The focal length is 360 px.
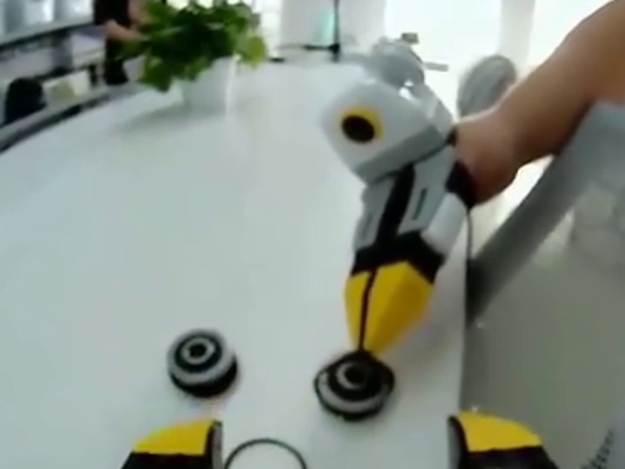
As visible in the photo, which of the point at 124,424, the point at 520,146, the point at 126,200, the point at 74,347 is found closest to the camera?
the point at 124,424

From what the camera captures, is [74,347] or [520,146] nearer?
[74,347]

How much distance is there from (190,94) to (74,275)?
64.6cm

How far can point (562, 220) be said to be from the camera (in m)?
0.23

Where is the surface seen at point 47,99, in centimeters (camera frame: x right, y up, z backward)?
(-171.8, 90.1, -172.1)

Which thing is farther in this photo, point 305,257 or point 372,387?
point 305,257

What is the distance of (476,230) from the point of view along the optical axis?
1.156 ft

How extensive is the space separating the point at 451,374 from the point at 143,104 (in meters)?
1.14

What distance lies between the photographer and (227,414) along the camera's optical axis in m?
0.18

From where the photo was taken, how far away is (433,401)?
18.8cm

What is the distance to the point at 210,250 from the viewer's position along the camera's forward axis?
32.1 centimetres

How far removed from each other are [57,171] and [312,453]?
2.142 ft

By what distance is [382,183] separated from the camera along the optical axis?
246mm

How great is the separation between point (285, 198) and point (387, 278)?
0.24 metres

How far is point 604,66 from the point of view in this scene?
0.18 metres

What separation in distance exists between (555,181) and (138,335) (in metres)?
0.34

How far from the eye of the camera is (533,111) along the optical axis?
22.7 cm

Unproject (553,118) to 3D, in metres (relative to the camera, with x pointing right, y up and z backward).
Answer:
(0.184, 0.094, -0.219)

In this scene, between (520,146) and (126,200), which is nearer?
(520,146)

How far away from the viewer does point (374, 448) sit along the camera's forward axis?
0.17m

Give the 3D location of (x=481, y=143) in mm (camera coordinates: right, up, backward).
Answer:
(122, 68, -234)

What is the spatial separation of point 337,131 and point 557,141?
6.93 inches

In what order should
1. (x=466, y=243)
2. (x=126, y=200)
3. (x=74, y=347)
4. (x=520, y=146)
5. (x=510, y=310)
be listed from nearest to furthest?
(x=74, y=347) < (x=520, y=146) < (x=510, y=310) < (x=466, y=243) < (x=126, y=200)
